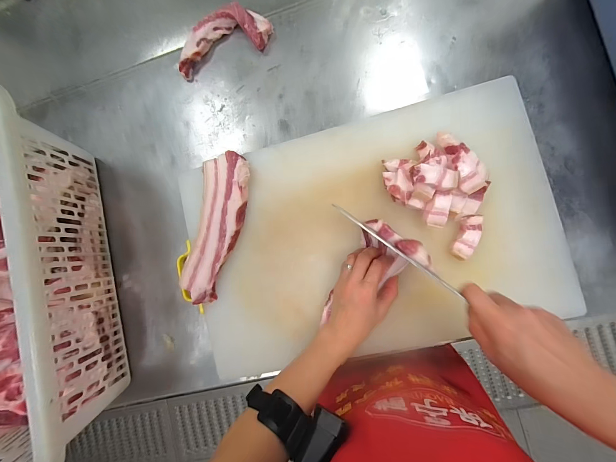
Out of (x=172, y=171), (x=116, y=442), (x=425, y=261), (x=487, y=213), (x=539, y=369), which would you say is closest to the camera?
(x=539, y=369)

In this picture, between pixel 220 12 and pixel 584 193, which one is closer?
pixel 584 193

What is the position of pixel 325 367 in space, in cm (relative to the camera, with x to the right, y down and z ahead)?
(2.1, 16.5, 32.9)

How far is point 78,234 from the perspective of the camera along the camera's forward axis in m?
0.428

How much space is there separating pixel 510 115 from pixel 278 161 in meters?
0.350

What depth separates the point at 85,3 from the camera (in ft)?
1.820

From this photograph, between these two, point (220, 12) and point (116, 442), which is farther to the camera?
point (116, 442)

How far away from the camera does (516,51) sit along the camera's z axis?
1.377ft

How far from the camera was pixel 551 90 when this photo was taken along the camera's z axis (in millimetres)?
403

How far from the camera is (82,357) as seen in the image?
15.47 inches

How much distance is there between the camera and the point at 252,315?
44.6 centimetres

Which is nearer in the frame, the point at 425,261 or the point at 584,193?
the point at 425,261

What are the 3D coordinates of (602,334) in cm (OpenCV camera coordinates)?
(121.1, 42.4, 112.0)

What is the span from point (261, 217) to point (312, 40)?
317 mm

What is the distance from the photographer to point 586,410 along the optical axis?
211 mm

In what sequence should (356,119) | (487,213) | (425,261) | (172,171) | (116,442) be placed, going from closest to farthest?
(425,261)
(487,213)
(356,119)
(172,171)
(116,442)

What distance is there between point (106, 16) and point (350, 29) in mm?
488

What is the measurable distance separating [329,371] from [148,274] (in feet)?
1.204

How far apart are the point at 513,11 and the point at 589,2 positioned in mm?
99

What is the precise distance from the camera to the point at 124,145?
0.514m

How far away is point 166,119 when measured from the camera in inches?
19.72

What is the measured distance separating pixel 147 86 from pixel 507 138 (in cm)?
61.7

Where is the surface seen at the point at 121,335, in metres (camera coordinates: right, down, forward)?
(-0.336, 0.188, 0.491)
